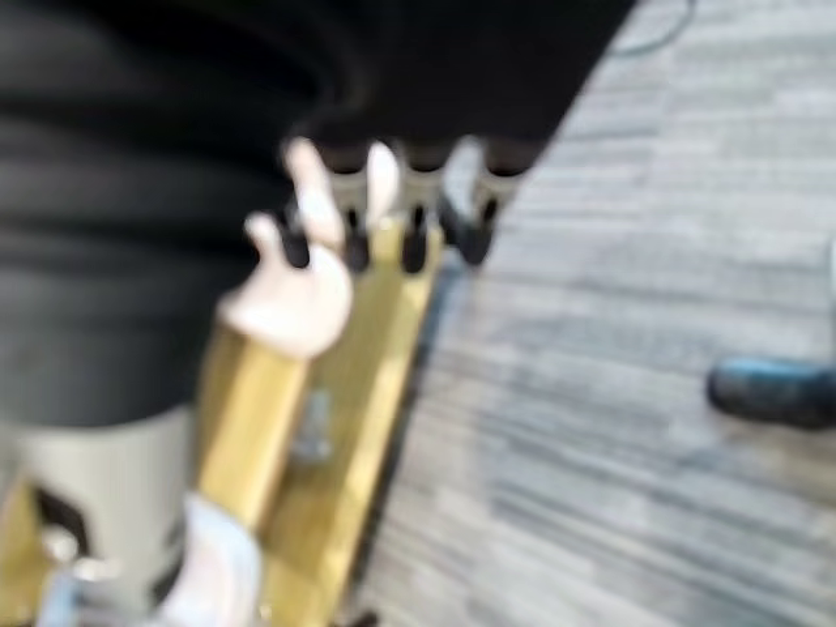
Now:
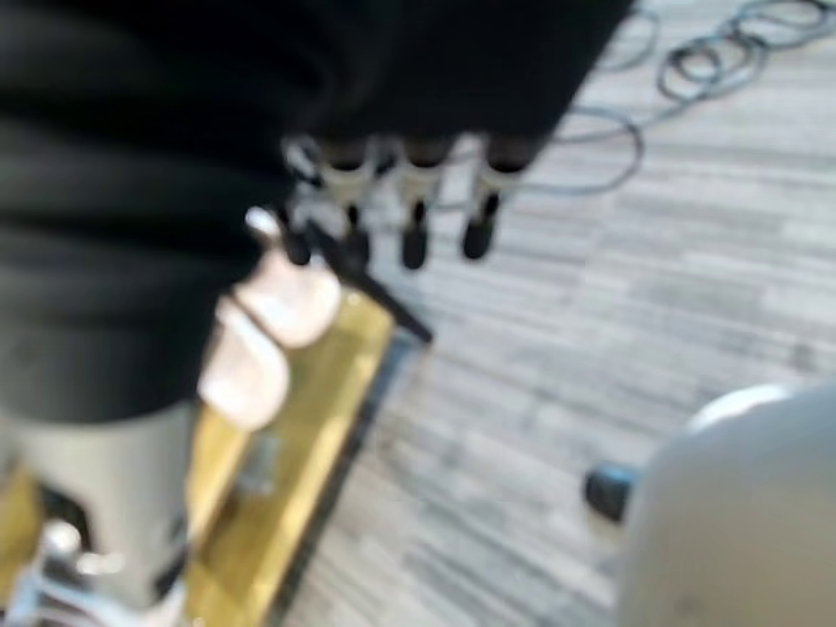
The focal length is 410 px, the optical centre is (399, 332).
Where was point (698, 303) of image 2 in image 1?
[808, 151]
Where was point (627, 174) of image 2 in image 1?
[682, 24]
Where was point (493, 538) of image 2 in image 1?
[599, 467]
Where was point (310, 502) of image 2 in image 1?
[376, 458]
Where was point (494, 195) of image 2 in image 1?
on the gripper
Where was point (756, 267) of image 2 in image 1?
out of view
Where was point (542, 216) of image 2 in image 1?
[592, 91]
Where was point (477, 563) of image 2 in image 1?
[584, 498]
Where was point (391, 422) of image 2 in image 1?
[450, 362]
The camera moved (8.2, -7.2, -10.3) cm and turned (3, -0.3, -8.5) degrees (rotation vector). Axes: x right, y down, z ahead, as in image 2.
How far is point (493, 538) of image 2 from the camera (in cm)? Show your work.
In image 1: (599, 467)
Lens distortion: small
Without the rotation = (599, 467) rotated by (-3, 0.3, 8.5) degrees = (582, 521)
Parallax in x = 582 - 493 = 89 px
Pixels from centre = 582 - 399 = 183 px
Depth = (focal length · move right - pixels from centre · move ahead) / parallax = (410 · 8.2 - 183 · (-10.3)) / 89 = (3362 - (-1884.9)) / 89 = 5246.9 / 89 = 59.0 cm
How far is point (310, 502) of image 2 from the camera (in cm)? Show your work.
In image 1: (376, 458)
Lens distortion: small
Without the rotation = (376, 458) rotated by (-3, 0.3, 8.5) degrees = (357, 477)
Parallax in x = 357 - 310 = 47 px
Pixels from centre = 357 - 399 = -42 px
Depth = (focal length · move right - pixels from centre · move ahead) / parallax = (410 · 8.2 - (-42) · (-10.3)) / 47 = (3362 - 432.6) / 47 = 2929.4 / 47 = 62.3 cm
